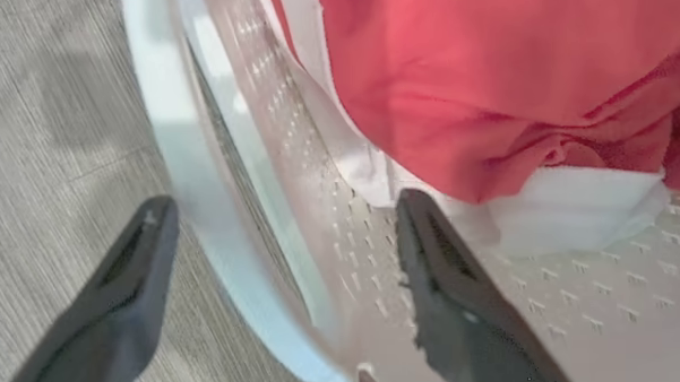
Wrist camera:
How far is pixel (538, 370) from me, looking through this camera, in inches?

That's 2.8 in.

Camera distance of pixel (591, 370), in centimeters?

The depth is 16.7 cm.

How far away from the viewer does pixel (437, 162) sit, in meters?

Pixel (437, 162) sits about 0.215 m away.

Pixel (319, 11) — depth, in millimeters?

About 192 mm from the camera.

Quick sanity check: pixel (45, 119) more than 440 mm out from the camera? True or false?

false

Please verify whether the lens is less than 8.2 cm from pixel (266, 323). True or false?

false

